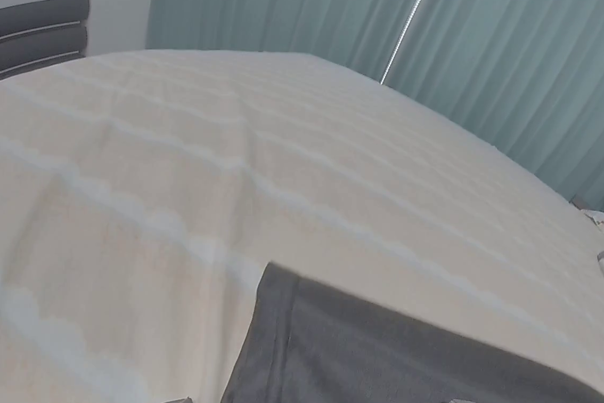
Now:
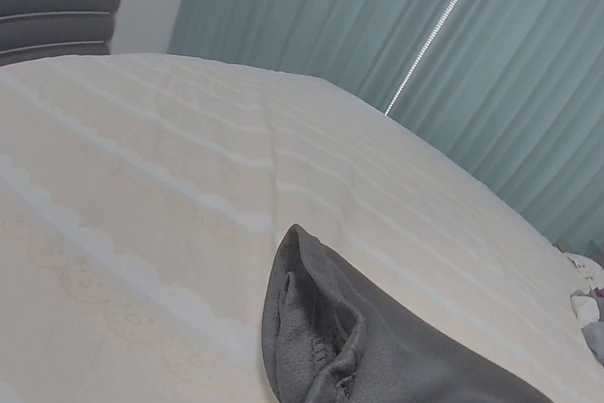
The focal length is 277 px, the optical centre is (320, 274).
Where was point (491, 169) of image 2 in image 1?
[499, 130]
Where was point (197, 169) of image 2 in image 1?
[150, 175]
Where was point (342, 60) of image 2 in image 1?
[328, 33]
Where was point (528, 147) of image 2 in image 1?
[535, 103]
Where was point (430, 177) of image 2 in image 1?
[439, 144]
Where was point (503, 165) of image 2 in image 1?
[510, 124]
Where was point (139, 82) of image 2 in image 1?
[95, 85]
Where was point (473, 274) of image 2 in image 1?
[504, 254]
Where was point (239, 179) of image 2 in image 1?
[205, 178]
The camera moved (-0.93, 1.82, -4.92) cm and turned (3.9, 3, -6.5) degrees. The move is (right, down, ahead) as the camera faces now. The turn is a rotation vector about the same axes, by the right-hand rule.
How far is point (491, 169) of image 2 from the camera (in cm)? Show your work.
Same point in image 1: (499, 130)
Lens distortion: too large to triangulate
Depth ~ 133.9 cm
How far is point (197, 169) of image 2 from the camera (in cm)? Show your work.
Same point in image 1: (150, 175)
Lens distortion: too large to triangulate
Depth ~ 19.4 cm
